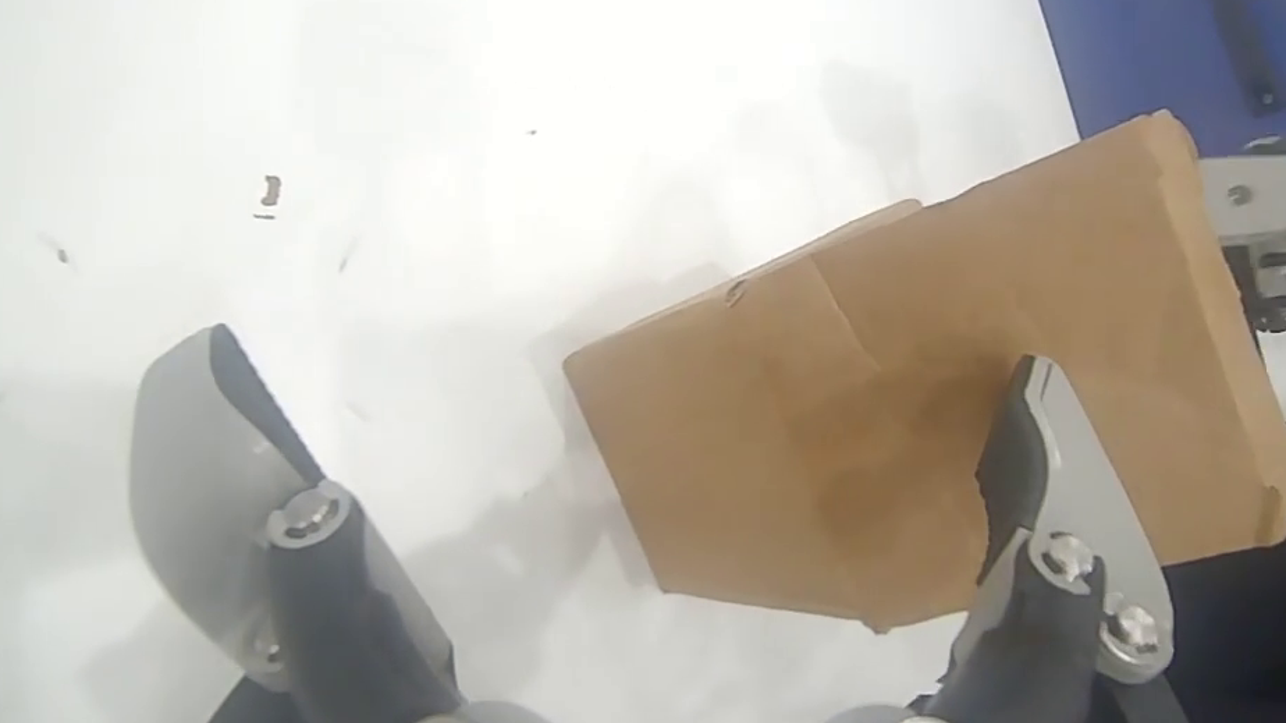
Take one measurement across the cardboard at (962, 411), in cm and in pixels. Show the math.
Actual span ≈ 15.5 cm
Opposite edges: (632, 522), (1244, 318)
Apparent span = sqrt((1244 - 632)^2 + (522 - 318)^2) = 645 px
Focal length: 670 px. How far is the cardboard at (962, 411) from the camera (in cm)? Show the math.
Depth = focal length * actual span / apparent span = 670 * 15.5 / 645 = 16.1 cm
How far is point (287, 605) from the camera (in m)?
0.070
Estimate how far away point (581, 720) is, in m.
0.181
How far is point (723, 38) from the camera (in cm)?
27.3
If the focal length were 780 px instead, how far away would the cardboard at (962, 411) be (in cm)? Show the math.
Depth = focal length * actual span / apparent span = 780 * 15.5 / 645 = 18.7 cm
